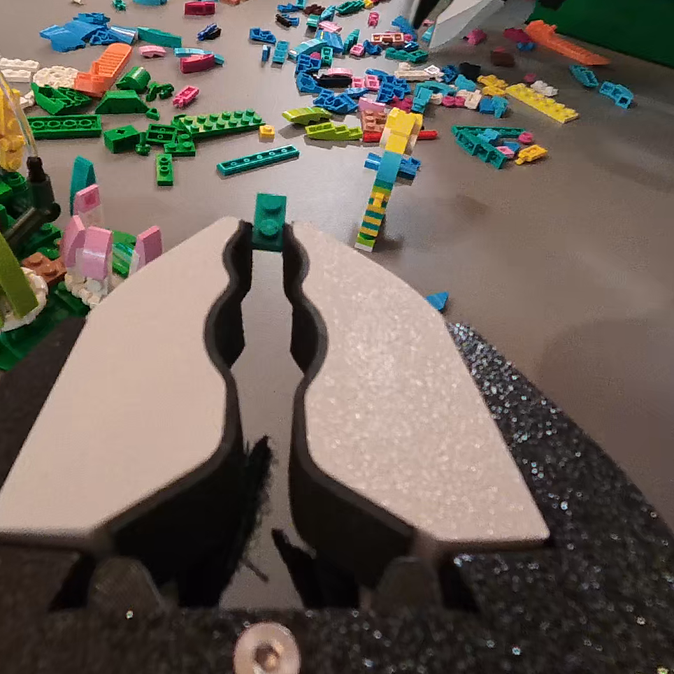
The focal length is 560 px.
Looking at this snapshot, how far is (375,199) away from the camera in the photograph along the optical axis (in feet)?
0.778

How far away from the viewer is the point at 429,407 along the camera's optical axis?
8.4 centimetres

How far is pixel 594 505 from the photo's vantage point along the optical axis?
0.245 feet

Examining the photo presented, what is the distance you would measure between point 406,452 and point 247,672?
0.033 meters

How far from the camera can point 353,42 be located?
1.319 feet

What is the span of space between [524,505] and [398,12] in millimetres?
504

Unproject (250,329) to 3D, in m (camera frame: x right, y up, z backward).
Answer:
(-0.035, 0.004, -0.216)

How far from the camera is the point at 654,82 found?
0.458m

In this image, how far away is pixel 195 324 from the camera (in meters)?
0.091

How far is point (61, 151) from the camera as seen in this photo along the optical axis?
26.1cm

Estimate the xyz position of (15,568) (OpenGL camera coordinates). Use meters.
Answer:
(-0.035, -0.024, -0.059)

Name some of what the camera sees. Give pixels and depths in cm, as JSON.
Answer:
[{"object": "slim yellow-and-teal assembly", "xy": [385, 171], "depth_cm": 23.1}, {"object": "green bin", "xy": [628, 4], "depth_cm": 46.0}]

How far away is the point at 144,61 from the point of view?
33.9 centimetres
